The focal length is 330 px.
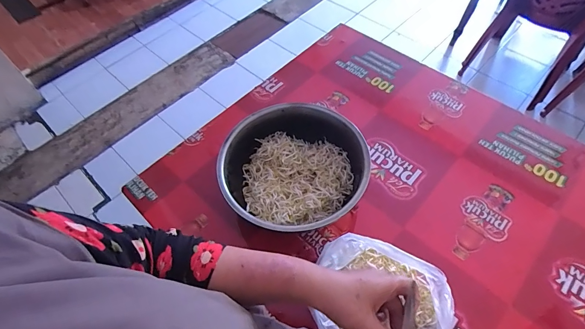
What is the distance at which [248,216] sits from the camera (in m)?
0.580

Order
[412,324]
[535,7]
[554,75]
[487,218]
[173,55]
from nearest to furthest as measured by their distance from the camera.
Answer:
[412,324] < [487,218] < [535,7] < [554,75] < [173,55]

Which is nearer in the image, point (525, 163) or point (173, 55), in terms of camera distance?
point (525, 163)

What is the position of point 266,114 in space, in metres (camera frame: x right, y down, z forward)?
(-0.058, -0.110, 0.721)

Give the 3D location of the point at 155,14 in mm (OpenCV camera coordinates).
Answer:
(-957, -1046, 2288)

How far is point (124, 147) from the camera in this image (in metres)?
1.789

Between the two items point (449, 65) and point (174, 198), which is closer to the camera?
point (174, 198)

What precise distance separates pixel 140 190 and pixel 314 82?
0.521m

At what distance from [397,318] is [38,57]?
2.638m

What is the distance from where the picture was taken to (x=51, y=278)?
20.0cm

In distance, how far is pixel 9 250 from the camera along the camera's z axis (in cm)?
20.1

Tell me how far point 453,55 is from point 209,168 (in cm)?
184.8

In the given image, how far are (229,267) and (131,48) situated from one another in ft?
7.354

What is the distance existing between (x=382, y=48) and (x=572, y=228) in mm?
632

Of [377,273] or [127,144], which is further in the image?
[127,144]

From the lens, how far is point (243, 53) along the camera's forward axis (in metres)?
2.105

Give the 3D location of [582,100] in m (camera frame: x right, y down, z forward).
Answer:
(1.583, -0.348, 1.792)

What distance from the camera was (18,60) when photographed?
215.9cm

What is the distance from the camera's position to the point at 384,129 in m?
0.808

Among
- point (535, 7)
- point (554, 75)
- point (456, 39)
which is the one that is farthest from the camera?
point (456, 39)

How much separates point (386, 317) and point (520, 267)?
1.248 ft

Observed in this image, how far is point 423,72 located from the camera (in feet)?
2.970

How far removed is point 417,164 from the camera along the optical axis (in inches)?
29.65
